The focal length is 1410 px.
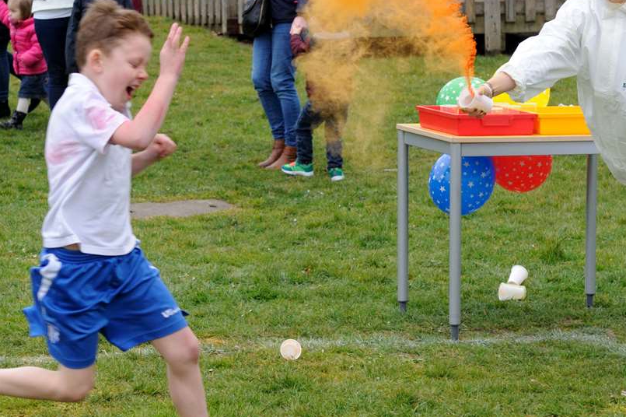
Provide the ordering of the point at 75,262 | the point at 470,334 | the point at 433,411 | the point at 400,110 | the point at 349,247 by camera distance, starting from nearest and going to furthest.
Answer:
the point at 75,262 < the point at 433,411 < the point at 470,334 < the point at 349,247 < the point at 400,110

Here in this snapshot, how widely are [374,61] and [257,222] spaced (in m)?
1.29

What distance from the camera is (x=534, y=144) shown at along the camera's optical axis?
21.3 feet

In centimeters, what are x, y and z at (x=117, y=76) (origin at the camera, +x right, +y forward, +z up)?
(-64, 456, 43)

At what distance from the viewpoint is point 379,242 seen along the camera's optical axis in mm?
8564

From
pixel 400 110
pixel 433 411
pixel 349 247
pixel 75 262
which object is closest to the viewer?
pixel 75 262

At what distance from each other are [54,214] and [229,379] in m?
1.56

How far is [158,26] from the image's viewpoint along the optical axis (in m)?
20.3

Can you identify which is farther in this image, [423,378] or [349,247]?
[349,247]

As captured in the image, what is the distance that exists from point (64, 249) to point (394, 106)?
8699 mm

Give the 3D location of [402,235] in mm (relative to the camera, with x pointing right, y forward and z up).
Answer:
(435, 6959, -130)

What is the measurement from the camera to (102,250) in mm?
4512

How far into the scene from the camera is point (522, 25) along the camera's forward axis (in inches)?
696

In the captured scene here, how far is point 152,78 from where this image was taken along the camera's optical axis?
15.8m

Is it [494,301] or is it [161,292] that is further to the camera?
[494,301]

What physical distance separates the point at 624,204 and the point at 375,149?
2.69 metres

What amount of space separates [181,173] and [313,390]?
5270 millimetres

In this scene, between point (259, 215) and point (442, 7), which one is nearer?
point (442, 7)

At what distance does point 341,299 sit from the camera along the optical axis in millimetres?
7267

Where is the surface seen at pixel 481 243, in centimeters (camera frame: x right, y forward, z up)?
(100, 849, -21)

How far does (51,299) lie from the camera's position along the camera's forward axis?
453 cm

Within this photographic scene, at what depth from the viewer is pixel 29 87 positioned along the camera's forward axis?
41.0 feet

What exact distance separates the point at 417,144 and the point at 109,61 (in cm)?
258
